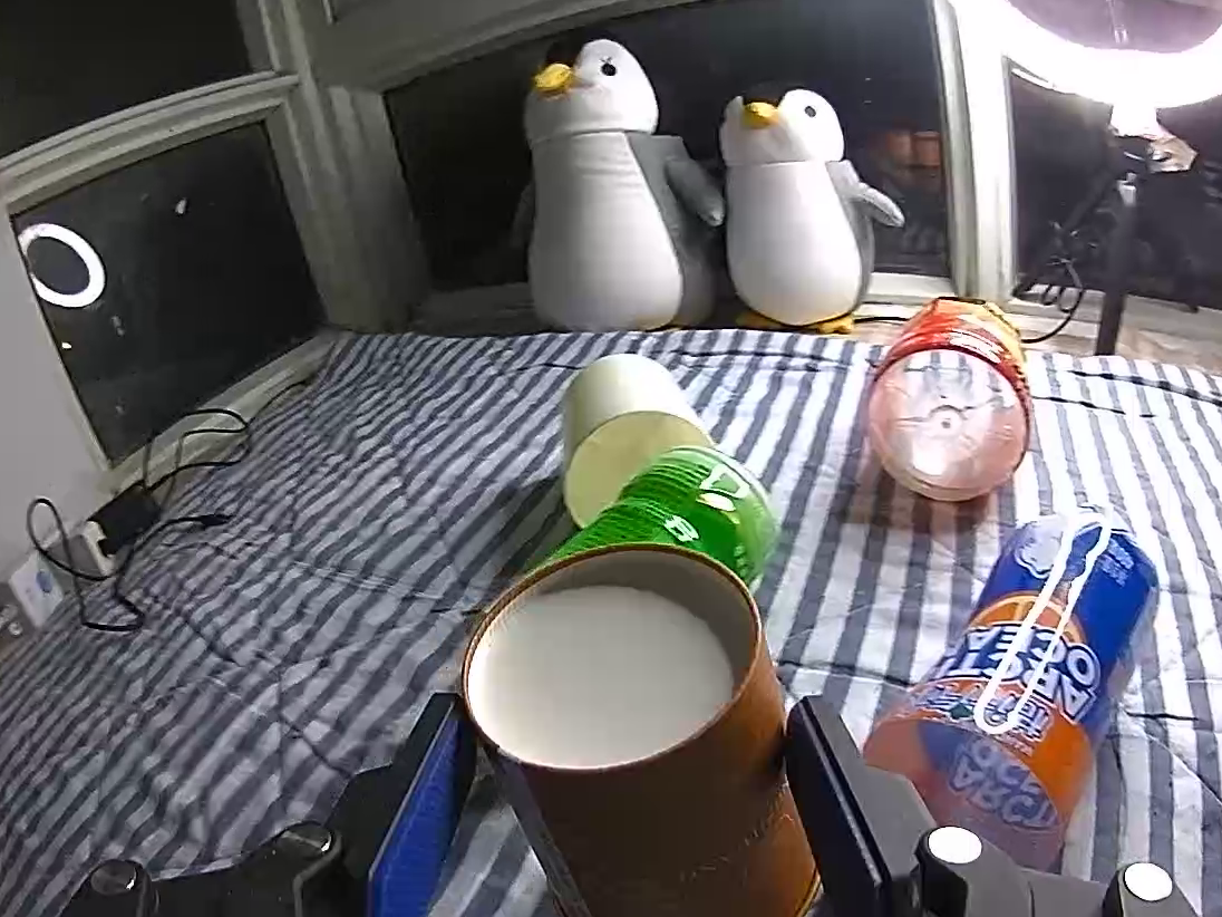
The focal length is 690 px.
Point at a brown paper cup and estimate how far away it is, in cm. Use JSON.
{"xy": [658, 817], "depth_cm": 10.2}
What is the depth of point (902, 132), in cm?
51.9
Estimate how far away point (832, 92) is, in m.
0.52
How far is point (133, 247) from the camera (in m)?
0.57
